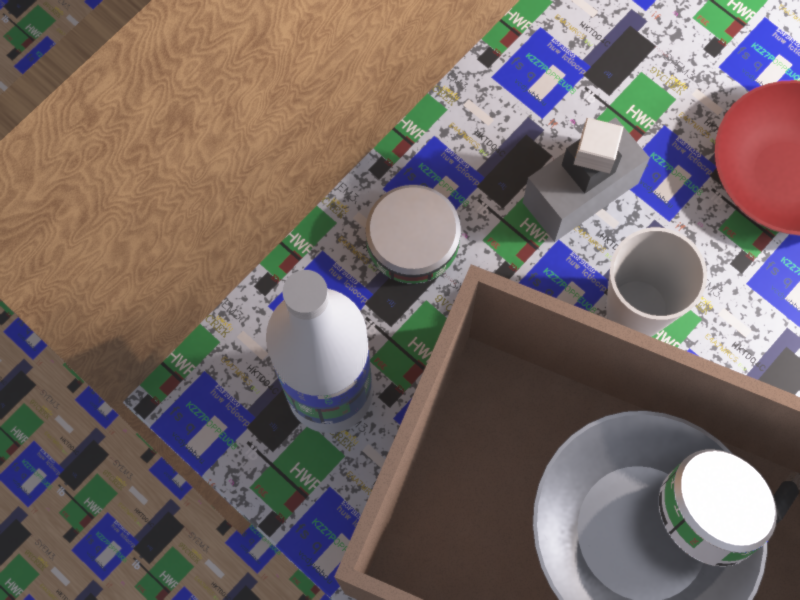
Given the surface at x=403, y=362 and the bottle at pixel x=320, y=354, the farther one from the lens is the surface at x=403, y=362.
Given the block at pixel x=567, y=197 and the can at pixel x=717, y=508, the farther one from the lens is the block.
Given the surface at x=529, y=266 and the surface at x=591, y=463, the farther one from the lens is the surface at x=529, y=266.
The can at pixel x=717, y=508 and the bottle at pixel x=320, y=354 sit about 31.8 centimetres from each other.
